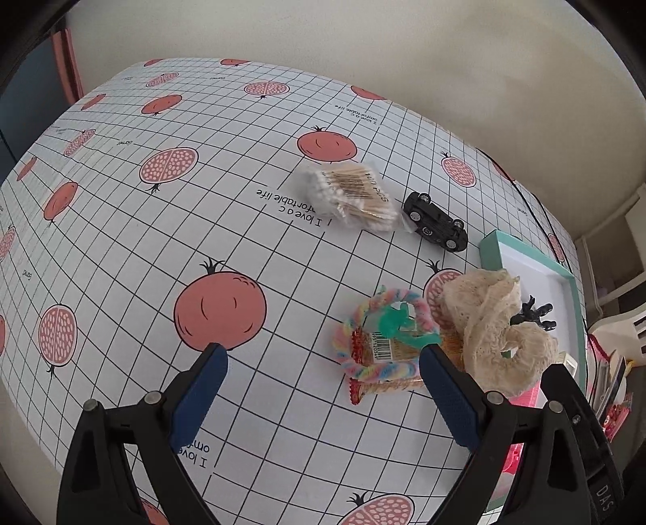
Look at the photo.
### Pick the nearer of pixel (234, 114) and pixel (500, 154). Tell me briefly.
Looks like pixel (234, 114).

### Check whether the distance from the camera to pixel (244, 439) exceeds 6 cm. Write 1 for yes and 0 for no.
1

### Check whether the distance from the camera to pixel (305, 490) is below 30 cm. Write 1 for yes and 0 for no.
1

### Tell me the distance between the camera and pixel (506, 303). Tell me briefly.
Roughly 14.7 cm.

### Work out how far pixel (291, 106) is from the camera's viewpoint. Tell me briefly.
Around 28.7 cm.

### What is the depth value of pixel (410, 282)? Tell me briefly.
Somewhere near 20.9 cm.

